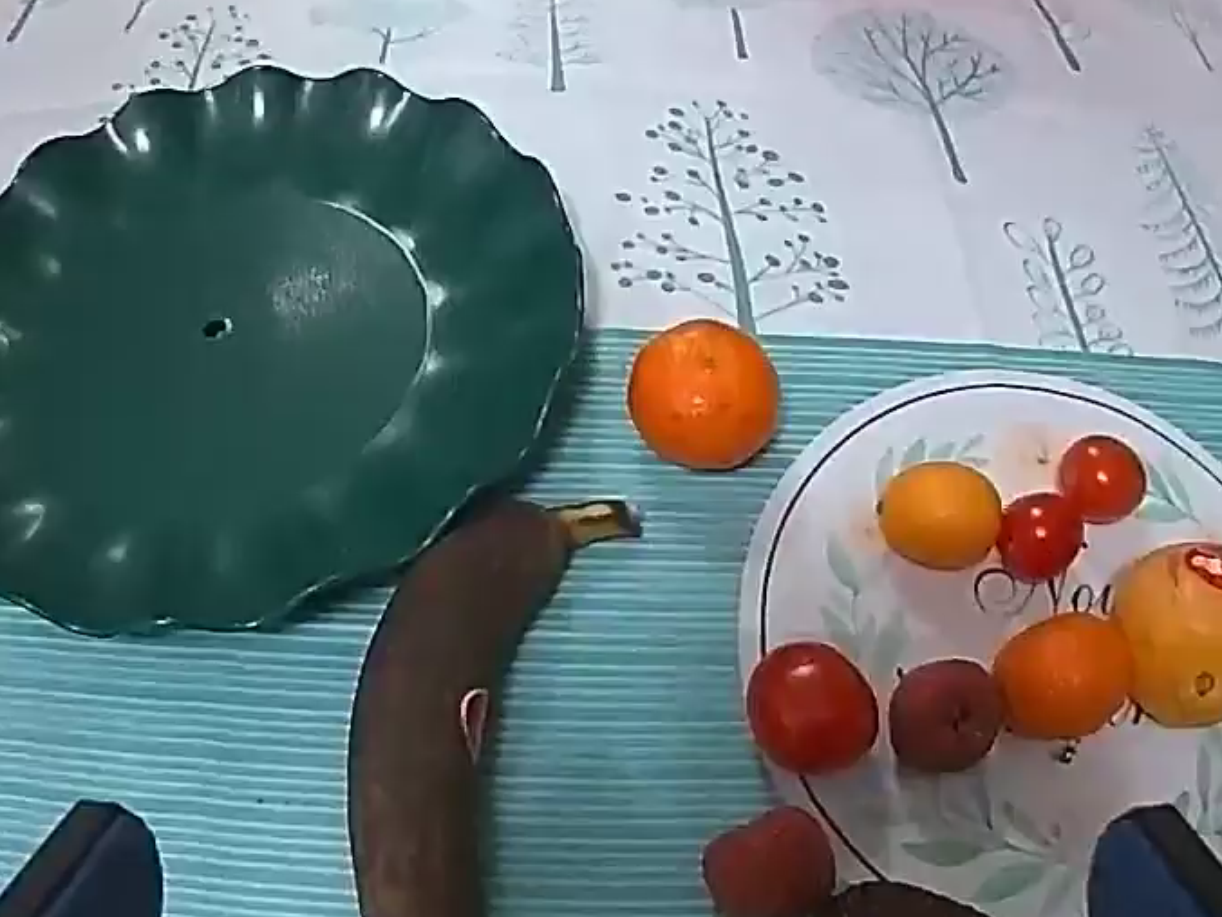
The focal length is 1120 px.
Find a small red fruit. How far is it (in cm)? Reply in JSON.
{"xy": [763, 870], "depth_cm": 25.5}
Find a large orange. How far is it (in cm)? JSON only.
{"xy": [704, 389], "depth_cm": 31.9}
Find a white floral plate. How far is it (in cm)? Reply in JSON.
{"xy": [1004, 838], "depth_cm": 28.5}
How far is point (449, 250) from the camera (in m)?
0.377
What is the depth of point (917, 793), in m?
0.292
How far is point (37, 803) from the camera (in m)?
0.277
